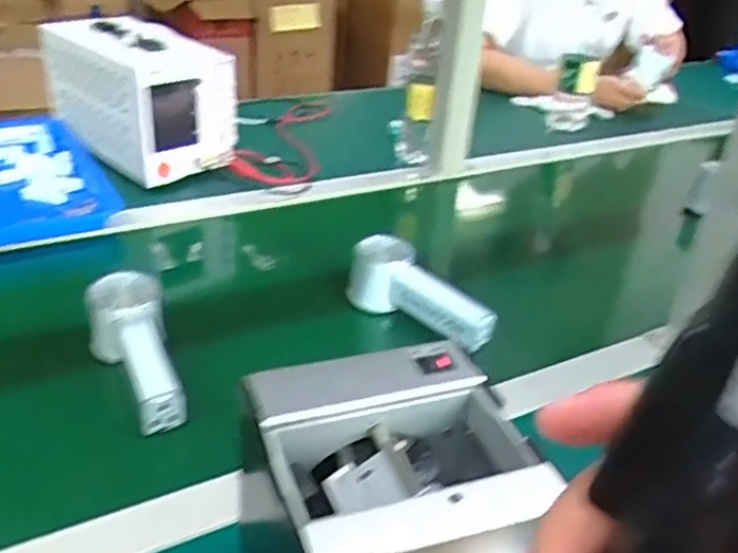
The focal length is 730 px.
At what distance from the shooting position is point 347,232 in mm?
1137

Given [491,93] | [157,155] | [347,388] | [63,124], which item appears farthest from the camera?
[491,93]

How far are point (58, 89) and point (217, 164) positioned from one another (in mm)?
278

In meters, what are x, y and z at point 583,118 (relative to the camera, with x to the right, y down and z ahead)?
(0.394, -0.289, 1.346)

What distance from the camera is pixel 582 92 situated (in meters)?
1.317

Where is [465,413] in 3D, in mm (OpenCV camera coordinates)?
(53, 75, 406)

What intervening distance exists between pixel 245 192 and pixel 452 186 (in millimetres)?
344

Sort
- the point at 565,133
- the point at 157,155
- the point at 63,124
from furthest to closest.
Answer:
the point at 565,133
the point at 63,124
the point at 157,155

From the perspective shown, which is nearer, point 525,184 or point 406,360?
point 406,360

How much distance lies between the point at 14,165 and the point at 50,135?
0.353ft

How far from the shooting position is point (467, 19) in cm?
98.4

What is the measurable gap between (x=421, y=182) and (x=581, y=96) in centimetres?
45.8

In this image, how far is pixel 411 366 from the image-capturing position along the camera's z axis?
39.9 centimetres

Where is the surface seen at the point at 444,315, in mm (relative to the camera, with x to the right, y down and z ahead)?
(70, 36, 683)

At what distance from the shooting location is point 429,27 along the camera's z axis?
1.046m

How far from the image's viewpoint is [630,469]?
0.161 m

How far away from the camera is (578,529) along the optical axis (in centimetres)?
16.8

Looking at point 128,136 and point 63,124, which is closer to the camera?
point 128,136

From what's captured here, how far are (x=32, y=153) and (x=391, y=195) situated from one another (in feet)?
1.666

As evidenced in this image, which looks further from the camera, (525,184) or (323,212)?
(525,184)

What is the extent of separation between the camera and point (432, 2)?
102.8cm

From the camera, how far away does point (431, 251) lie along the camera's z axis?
3.729 ft

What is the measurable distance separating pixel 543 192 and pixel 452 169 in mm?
387
